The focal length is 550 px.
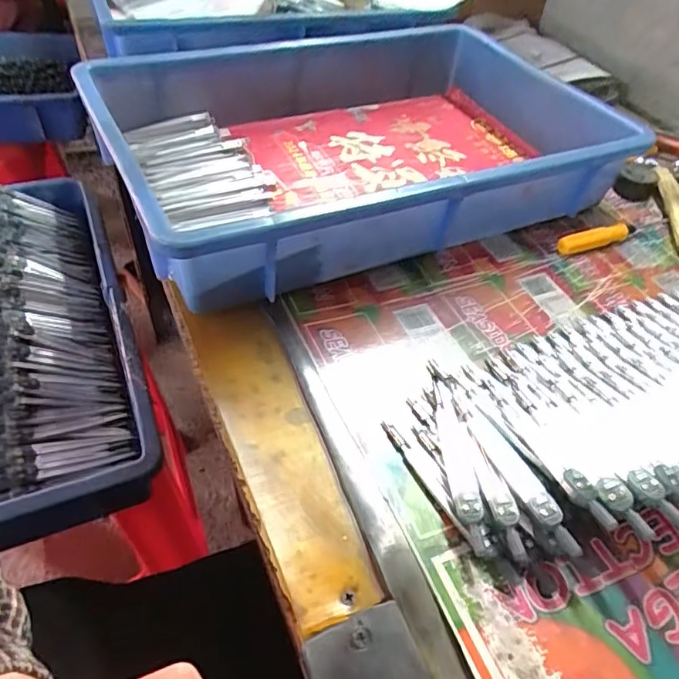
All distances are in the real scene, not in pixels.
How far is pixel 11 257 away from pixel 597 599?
1.887 feet

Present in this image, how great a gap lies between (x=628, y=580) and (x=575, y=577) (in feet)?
0.094

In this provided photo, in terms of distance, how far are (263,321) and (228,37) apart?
1.050ft

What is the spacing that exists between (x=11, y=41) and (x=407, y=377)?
98.4 cm

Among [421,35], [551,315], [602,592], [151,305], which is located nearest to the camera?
[602,592]

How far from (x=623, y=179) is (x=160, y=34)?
0.489 metres

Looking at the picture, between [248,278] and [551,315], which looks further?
[551,315]

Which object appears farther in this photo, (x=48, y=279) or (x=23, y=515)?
(x=48, y=279)

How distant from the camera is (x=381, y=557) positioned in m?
0.279

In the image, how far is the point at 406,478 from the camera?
1.021 feet

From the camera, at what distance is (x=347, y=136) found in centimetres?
55.7

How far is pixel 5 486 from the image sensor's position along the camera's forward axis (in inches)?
16.12

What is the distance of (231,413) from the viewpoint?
1.085 feet

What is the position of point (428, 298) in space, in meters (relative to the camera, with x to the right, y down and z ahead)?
(0.068, -0.031, 0.416)

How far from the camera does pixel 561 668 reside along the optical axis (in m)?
0.252

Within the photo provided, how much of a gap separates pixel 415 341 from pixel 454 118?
0.345 m

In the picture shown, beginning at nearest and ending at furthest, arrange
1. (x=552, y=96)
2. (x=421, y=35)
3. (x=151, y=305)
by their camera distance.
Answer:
1. (x=552, y=96)
2. (x=421, y=35)
3. (x=151, y=305)

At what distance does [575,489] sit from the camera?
27.6 cm

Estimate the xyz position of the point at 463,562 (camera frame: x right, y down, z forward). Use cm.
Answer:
(6.3, 11.4, 27.9)

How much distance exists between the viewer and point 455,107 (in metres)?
0.628

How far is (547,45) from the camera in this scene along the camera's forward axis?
0.682 m

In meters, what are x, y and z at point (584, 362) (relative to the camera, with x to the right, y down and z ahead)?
(0.166, 0.015, 0.369)

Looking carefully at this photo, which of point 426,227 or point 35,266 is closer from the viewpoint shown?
point 426,227
